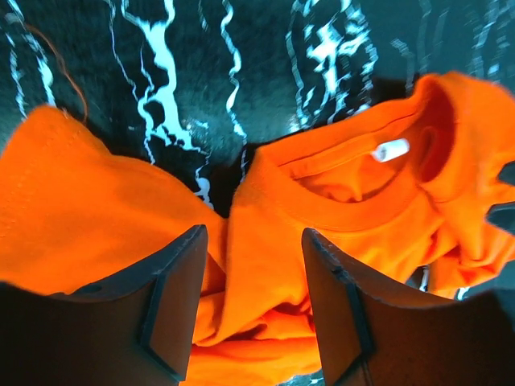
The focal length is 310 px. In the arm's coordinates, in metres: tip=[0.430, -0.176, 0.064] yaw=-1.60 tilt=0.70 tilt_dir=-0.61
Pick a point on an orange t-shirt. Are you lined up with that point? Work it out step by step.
Orange t-shirt: pixel (86, 211)
Spot straight below the gripper: (237, 220)
Offset right in the image ≈ -0.072 m
Offset up in the image ≈ 0.009 m
Image right, in the arm's axes = (cos(yaw), sin(yaw)) = (cos(-1.60), sin(-1.60)) = (-0.029, -1.000)
Image up, in the arm's axes = (-sin(yaw), cos(yaw)) = (1.000, -0.029)
Move = offset right × image right + offset up × image up = -0.072 × (-0.029, -1.000) + 0.009 × (1.000, -0.029) = (0.011, 0.072) m
Goal = tip + move = (0.430, -0.176) + (0.011, 0.072) = (0.441, -0.104) m
Length of the move = √(0.011² + 0.072²) = 0.073 m
Lined up (within 0.02 m)? 0.073 ≥ 0.02, so no
